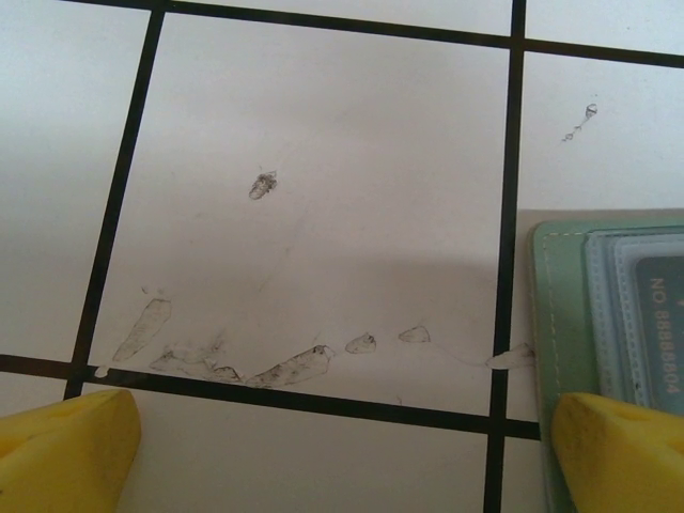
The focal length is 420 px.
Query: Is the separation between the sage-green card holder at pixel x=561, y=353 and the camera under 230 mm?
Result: Yep.
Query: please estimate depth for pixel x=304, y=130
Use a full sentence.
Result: The z-distance from the camera to pixel x=304, y=130 is 110 mm.
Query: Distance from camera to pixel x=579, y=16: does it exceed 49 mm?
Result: Yep.
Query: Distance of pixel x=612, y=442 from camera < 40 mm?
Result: Nope.
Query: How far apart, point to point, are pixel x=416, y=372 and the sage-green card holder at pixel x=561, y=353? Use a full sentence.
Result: A string stretched from pixel x=416, y=372 to the sage-green card holder at pixel x=561, y=353 would measure 35 mm.
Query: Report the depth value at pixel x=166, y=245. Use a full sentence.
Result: Pixel x=166, y=245 appears at a camera distance of 105 mm.
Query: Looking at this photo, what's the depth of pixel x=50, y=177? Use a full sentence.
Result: The range from the camera to pixel x=50, y=177 is 108 mm.
